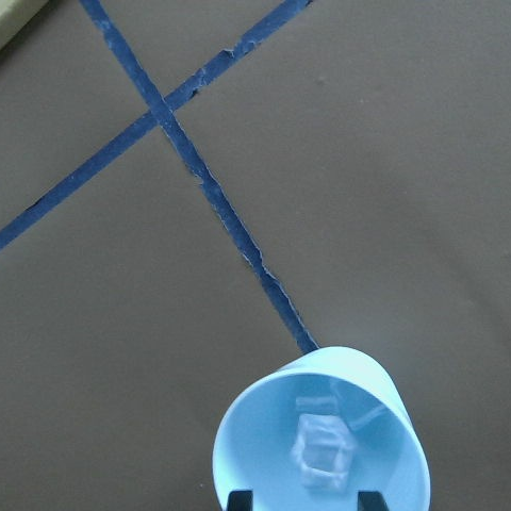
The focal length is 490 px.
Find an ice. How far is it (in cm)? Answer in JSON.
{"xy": [322, 452], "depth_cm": 23.4}
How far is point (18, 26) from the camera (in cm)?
28.7
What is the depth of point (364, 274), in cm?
24.7
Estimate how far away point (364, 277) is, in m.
0.247
